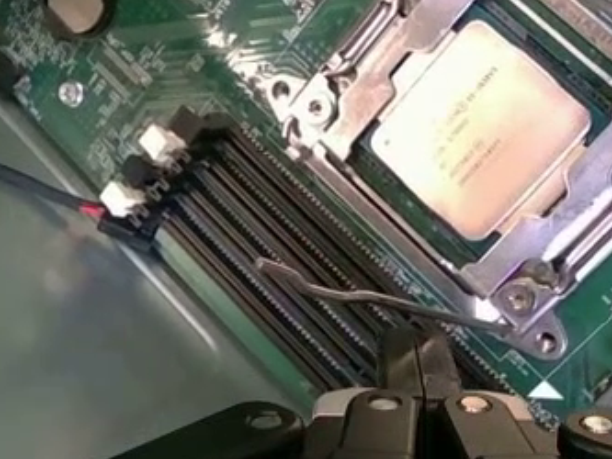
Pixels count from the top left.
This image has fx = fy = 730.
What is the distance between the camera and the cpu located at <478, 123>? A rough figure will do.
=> Depth: 17 cm.
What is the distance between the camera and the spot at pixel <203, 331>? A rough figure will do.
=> Depth: 21 cm.
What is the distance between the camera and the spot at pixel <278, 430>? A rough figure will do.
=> Depth: 10 cm.
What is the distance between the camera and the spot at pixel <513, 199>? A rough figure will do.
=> Depth: 17 cm.
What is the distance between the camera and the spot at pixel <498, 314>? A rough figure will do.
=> Depth: 18 cm.
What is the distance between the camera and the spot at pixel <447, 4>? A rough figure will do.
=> Depth: 17 cm.
